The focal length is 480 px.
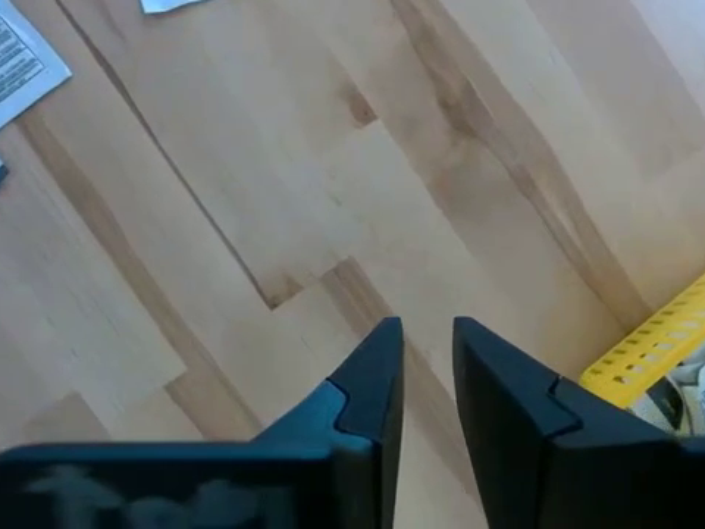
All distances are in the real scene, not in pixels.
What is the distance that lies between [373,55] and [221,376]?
157mm

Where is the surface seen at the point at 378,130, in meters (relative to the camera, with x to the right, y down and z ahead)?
(0.012, -0.060, 0.213)

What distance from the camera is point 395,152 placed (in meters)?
0.21

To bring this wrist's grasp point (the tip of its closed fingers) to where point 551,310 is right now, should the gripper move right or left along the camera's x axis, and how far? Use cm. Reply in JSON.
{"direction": "right", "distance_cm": 7.1}

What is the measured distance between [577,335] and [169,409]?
0.607ft

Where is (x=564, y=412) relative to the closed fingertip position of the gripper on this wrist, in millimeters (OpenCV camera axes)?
(9, 3, -45)

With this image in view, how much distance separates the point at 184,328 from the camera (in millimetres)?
214

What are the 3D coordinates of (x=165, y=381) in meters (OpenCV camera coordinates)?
(-0.080, 0.050, 0.214)

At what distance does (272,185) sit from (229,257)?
0.120 ft

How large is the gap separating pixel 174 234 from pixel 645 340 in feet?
0.67

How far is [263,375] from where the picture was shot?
0.702 ft

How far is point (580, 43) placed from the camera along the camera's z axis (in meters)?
0.21

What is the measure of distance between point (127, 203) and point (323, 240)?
0.09m

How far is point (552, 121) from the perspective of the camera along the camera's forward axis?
212 mm

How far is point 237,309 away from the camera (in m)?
0.21

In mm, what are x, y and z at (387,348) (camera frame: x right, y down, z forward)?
(6, 15, 87)

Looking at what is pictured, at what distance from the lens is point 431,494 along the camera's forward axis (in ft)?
0.70

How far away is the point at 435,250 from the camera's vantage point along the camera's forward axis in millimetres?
213

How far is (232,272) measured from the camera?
21.4 centimetres

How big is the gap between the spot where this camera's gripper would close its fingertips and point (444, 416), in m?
0.12

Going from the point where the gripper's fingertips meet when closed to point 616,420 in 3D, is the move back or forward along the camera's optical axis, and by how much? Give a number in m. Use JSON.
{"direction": "back", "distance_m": 0.047}

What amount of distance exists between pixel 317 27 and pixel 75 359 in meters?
0.18
